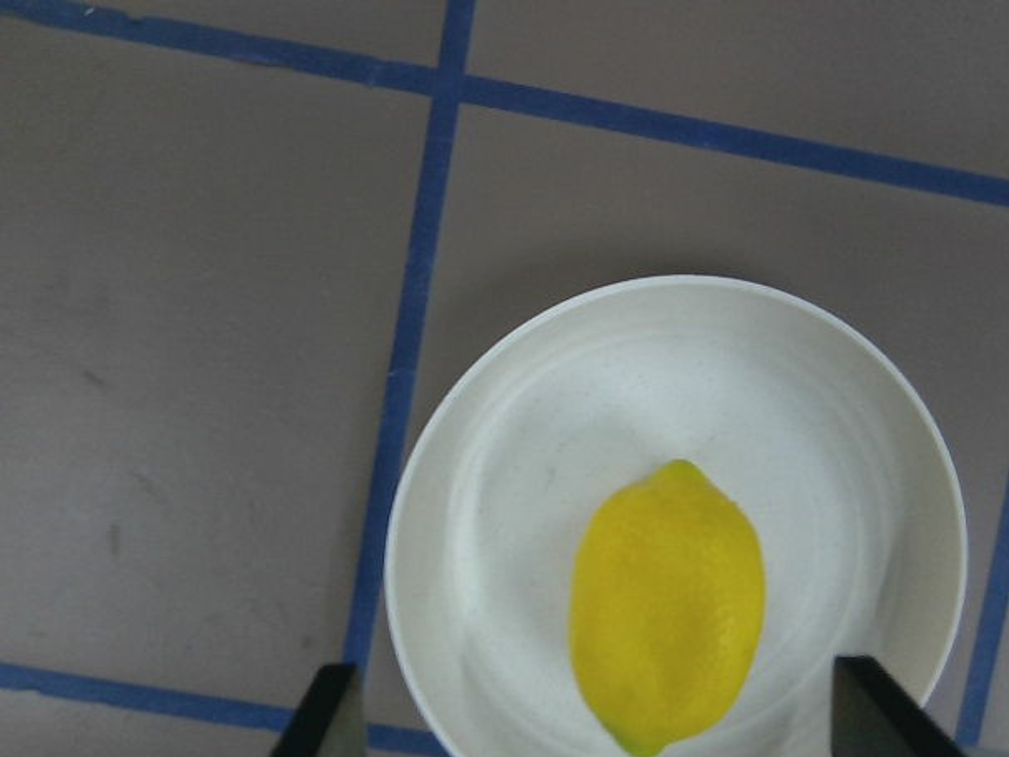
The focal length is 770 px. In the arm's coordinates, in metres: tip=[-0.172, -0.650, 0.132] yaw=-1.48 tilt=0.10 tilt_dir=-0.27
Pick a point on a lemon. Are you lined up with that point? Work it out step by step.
Lemon: at (667, 611)
Where the gripper would land: (557, 553)
Offset right in the image ≈ 0.029 m
Offset up in the image ≈ -0.006 m
Image right, in the arm's axes = (cos(yaw), sin(yaw)) = (cos(-1.48), sin(-1.48)) = (0.091, -0.996)
Image up, in the arm's axes = (-sin(yaw), cos(yaw)) = (0.996, 0.091)
Move = offset right × image right + offset up × image up = 0.029 × (0.091, -0.996) + (-0.006) × (0.996, 0.091) = (-0.003, -0.029) m
Target = tip + move = (-0.172, -0.650) + (-0.003, -0.029) = (-0.175, -0.679) m
Distance to move = √((-0.003)² + (-0.029)²) = 0.029 m
Lined up (within 0.02 m)? 0.029 ≥ 0.02, so no
